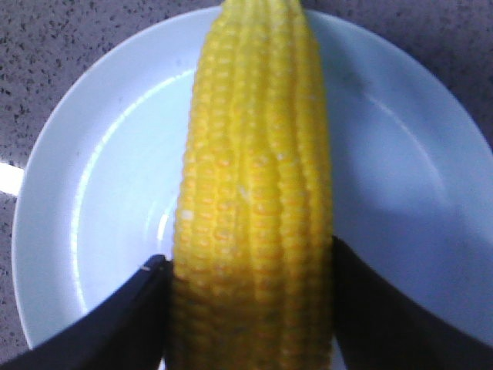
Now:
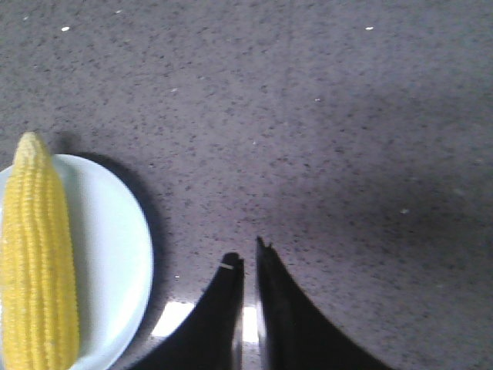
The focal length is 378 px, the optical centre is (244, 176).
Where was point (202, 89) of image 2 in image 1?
out of view
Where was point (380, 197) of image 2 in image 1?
out of view
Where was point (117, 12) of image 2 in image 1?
out of view
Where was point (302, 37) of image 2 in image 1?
out of view
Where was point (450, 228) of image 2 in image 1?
out of view
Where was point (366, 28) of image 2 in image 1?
out of view
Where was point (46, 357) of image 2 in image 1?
out of view
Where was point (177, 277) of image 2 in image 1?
out of view
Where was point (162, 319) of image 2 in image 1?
out of view
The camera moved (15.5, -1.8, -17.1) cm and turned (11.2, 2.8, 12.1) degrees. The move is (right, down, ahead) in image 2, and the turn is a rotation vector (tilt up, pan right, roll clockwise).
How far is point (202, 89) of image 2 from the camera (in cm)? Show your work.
Match in image 1: out of view, so can't triangulate
Estimated depth ≈ 31.9 cm
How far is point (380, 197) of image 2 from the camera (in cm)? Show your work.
Match in image 1: out of view, so can't triangulate
Estimated depth ≈ 27.8 cm
